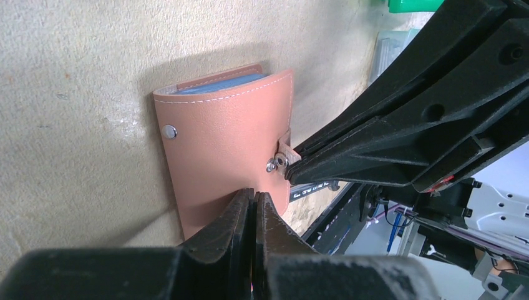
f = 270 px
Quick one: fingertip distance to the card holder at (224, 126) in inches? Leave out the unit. 2
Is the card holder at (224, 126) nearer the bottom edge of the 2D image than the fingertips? no
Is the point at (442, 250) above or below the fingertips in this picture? below
